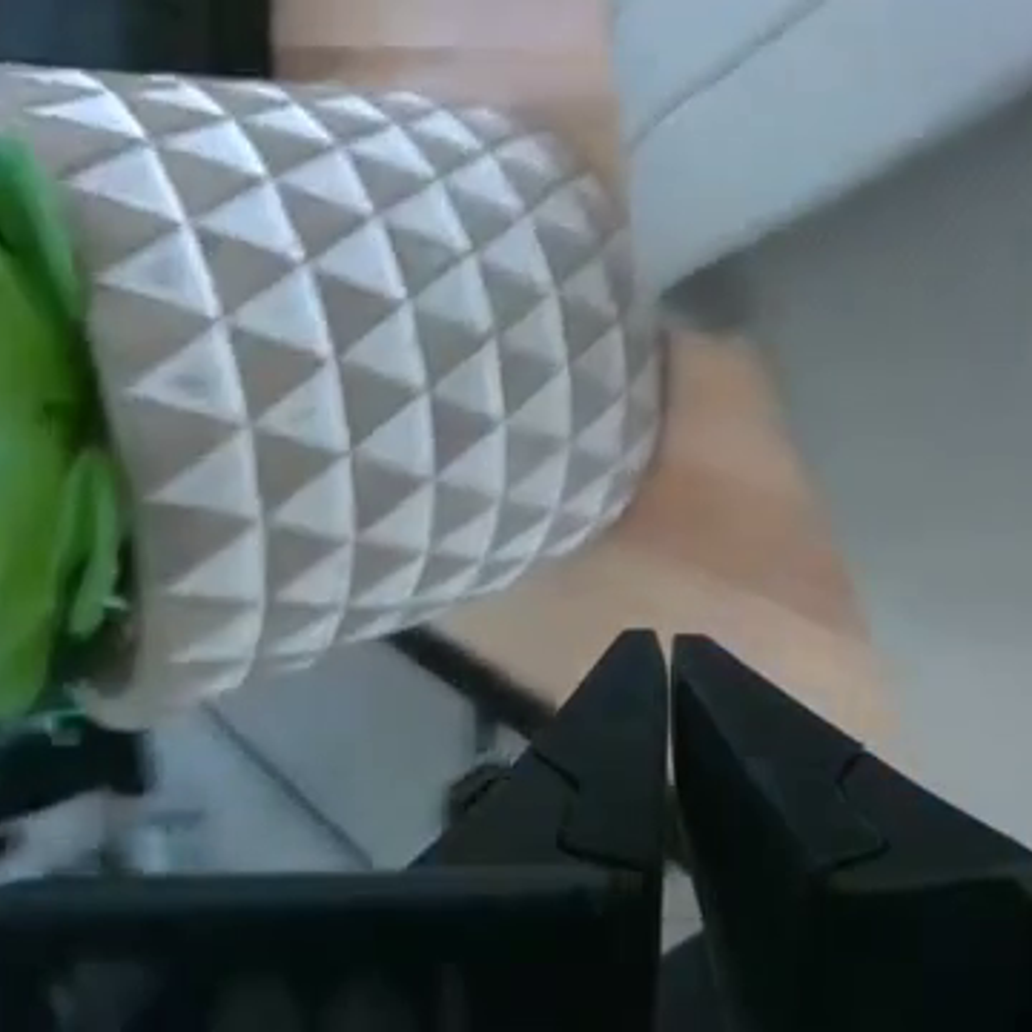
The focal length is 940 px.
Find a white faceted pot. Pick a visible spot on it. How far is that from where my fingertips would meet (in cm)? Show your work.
Where the fingertips would meet: at (691, 674), depth ≈ 10.9 cm
White faceted pot: at (376, 356), depth ≈ 17.2 cm
Ahead = object depth - fingertip depth = 17.2 - 10.9 = 6.3 cm
Right of the fingertips ≈ -5.2 cm
Down from the fingertips ≈ -4.8 cm
Distance = sqrt(ahead^2 + right^2 + down^2) = sqrt(6.3^2 + (-5.2)^2 + (-4.8)^2) = 9.5 cm
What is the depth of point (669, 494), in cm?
23.0
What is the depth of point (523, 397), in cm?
19.6
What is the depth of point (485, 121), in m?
0.215
